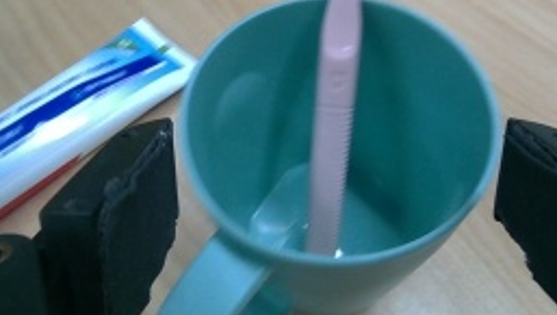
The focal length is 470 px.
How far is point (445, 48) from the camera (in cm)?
14.5
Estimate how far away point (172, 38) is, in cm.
28.1
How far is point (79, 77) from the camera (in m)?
0.24
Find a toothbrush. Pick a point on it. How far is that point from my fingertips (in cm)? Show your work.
Where the fingertips would meet: at (333, 148), depth ≈ 11.2 cm
Toothbrush: at (337, 66), depth ≈ 14.8 cm
Ahead = object depth − fingertip depth = 14.8 − 11.2 = 3.6 cm
Right of the fingertips ≈ 0.4 cm
Down from the fingertips ≈ -2.4 cm
Straight-line distance = √(ahead² + right² + down²) = √(3.6² + 0.4² + (-2.4)²) = 4.3 cm
